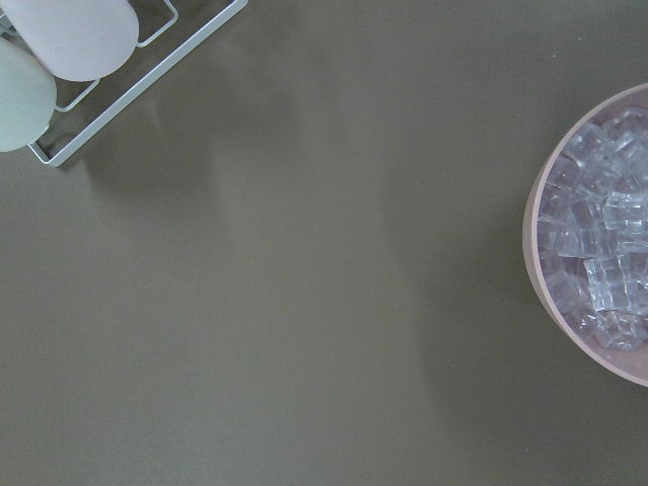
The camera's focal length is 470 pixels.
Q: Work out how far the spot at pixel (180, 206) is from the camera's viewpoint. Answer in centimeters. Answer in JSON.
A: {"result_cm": 41.2}
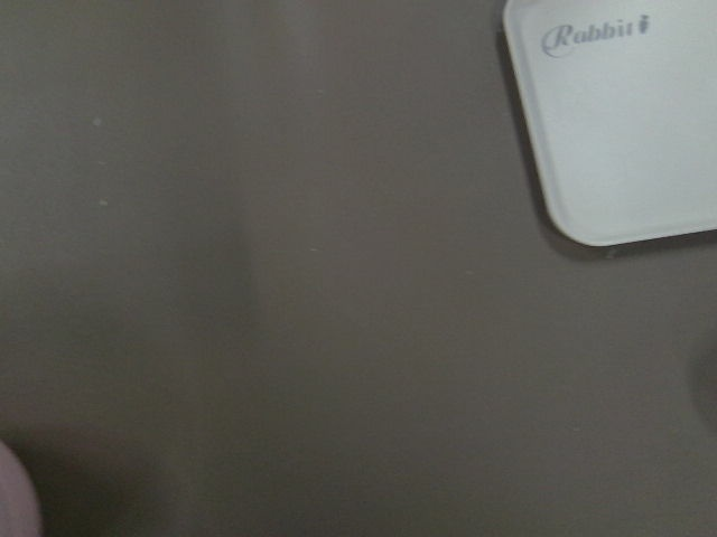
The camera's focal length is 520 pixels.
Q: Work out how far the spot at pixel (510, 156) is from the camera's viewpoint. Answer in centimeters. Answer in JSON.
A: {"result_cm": 40.4}
